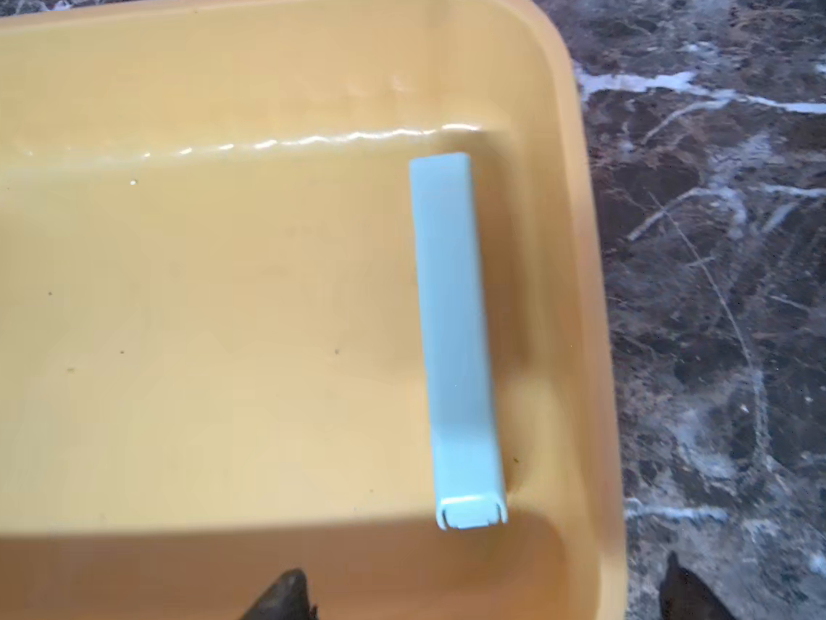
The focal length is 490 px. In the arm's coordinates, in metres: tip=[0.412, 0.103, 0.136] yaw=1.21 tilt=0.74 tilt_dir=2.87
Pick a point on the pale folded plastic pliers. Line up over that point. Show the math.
Pale folded plastic pliers: at (458, 340)
Going straight down, the gripper lands at: (502, 526)
Offset right in the picture ≈ -0.017 m
Offset up in the picture ≈ 0.065 m
Picture right, in the arm's axes = (cos(yaw), sin(yaw)) = (cos(1.21), sin(1.21)) = (0.353, 0.936)
Picture up, in the arm's axes = (-sin(yaw), cos(yaw)) = (-0.936, 0.353)
Move = offset right * picture right + offset up * picture up = -0.017 * (0.353, 0.936) + 0.065 * (-0.936, 0.353) = (-0.067, 0.007) m
Goal = tip + move = (0.412, 0.103) + (-0.067, 0.007) = (0.345, 0.110) m
Length of the move = sqrt((-0.067)^2 + 0.007^2) = 0.067 m
Already lined up (within 0.02 m)? 0.067 >= 0.02, so no
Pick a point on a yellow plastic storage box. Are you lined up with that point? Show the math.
Yellow plastic storage box: at (94, 38)
Going straight down, the gripper lands at: (502, 526)
Offset right in the picture ≈ -0.162 m
Offset up in the picture ≈ 0.173 m
Picture right, in the arm's axes = (cos(yaw), sin(yaw)) = (cos(1.21), sin(1.21)) = (0.353, 0.936)
Picture up, in the arm's axes = (-sin(yaw), cos(yaw)) = (-0.936, 0.353)
Move = offset right * picture right + offset up * picture up = -0.162 * (0.353, 0.936) + 0.173 * (-0.936, 0.353) = (-0.219, -0.091) m
Goal = tip + move = (0.412, 0.103) + (-0.219, -0.091) = (0.193, 0.012) m
Length of the move = sqrt((-0.219)^2 + (-0.091)^2) = 0.237 m
Lined up (within 0.02 m)? 0.237 >= 0.02, so no
